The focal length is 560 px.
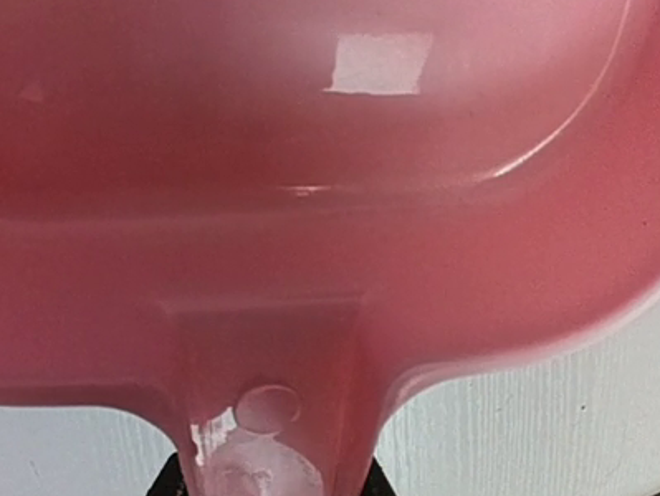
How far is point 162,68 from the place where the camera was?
0.071m

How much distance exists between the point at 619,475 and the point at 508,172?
23.1 centimetres

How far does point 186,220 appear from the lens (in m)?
0.081

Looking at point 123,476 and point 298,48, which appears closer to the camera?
point 298,48

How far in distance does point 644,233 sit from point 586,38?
0.031 m

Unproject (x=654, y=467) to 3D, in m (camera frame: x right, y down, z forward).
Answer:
(0.168, 0.116, 0.246)

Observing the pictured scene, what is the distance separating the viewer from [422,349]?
0.235ft

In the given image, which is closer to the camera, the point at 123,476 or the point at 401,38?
the point at 401,38

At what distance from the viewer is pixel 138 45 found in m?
0.069

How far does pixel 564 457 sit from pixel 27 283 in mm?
236

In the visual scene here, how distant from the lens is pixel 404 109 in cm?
8.0

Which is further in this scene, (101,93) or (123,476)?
(123,476)

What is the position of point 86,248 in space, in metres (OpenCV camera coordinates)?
(-0.035, 0.001, 0.077)

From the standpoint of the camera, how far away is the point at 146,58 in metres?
0.070

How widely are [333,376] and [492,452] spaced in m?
0.178

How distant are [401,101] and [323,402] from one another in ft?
0.141

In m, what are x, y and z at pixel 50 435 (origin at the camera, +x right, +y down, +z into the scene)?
(-0.103, 0.074, 0.187)

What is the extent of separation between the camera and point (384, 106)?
0.079 meters

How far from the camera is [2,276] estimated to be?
0.071 m

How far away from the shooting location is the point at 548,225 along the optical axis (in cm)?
8.0
